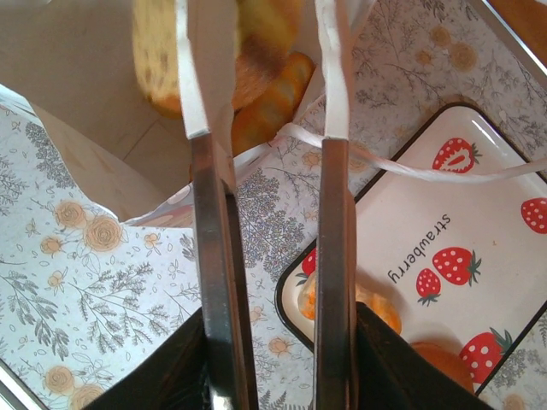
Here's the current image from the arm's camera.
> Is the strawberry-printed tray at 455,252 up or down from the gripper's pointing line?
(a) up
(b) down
b
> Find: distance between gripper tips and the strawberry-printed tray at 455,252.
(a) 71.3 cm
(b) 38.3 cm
b
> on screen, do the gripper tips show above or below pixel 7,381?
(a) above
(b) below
a
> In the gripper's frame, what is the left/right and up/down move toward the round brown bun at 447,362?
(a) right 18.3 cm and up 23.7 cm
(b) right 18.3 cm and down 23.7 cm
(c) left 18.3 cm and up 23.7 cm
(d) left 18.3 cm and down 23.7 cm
b
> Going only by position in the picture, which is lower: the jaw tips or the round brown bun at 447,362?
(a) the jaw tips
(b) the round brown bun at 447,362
b
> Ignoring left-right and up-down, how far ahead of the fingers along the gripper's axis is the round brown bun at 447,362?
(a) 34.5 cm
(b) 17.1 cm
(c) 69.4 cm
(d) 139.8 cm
b
